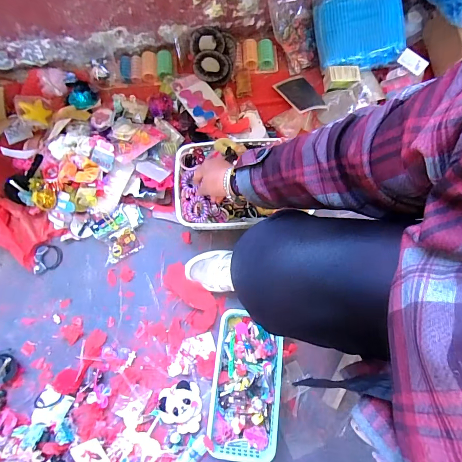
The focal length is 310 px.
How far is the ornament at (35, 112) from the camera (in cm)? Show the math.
Edge pixels: (20, 112), (52, 112)
True size ~ 7.9 cm
Size in pixels = 52 - 20 = 32 px
Distance from the camera = focal length * true size / size in pixels = 310 * 7.9 / 32 = 76.5 cm
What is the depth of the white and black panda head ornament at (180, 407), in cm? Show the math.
Edge pixels: (181, 380), (181, 434)
True size ~ 10.8 cm
Size in pixels = 434 - 380 = 54 px
Distance from the camera = focal length * true size / size in pixels = 310 * 10.8 / 54 = 62.0 cm
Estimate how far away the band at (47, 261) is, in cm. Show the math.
Edge pixels: (42, 244), (42, 274)
True size ~ 6.8 cm
Size in pixels = 274 - 244 = 30 px
Distance from the camera = focal length * true size / size in pixels = 310 * 6.8 / 30 = 70.3 cm
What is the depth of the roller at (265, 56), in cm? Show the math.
Edge pixels: (265, 38), (267, 71)
True size ~ 9.0 cm
Size in pixels = sqrt((267 - 265)**2 + (71 - 38)**2) = 33 px
Distance from the camera = focal length * true size / size in pixels = 310 * 9.0 / 33 = 84.5 cm
